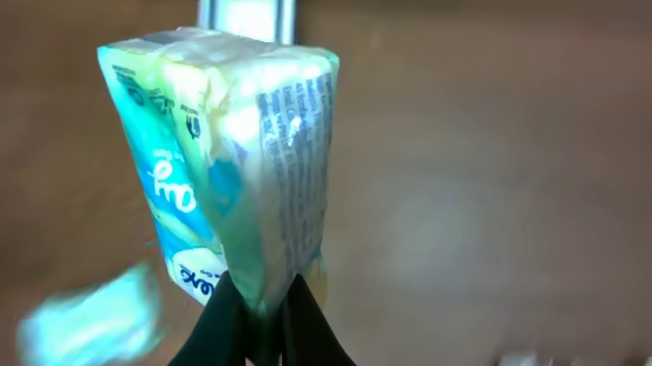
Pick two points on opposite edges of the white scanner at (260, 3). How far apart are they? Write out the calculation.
True span ≈ 9.1 cm
Edges: (200, 2), (296, 4)
Span in the image = √((296 - 200)² + (4 - 2)²) = 96 px
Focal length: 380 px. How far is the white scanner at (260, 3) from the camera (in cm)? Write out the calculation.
Distance = focal length × true span / span in the image = 380 × 9.1 / 96 = 36.0 cm
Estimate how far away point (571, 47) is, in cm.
35.1
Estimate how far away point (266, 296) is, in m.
0.08
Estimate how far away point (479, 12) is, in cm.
37.9
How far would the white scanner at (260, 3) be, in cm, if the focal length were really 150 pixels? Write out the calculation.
Distance = focal length × true span / span in the image = 150 × 9.1 / 96 = 14.2 cm
